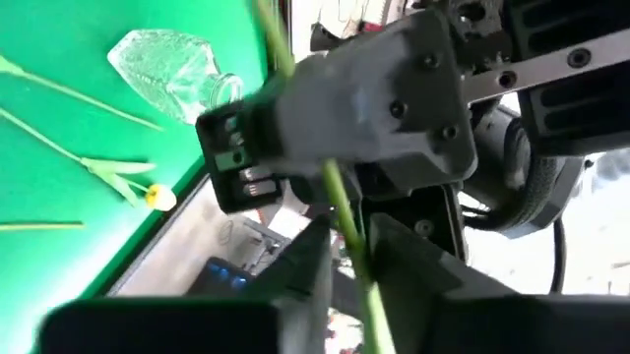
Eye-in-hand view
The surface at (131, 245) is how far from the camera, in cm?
47 centimeters

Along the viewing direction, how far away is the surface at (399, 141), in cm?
11 centimeters

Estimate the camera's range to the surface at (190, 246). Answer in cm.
241 centimeters

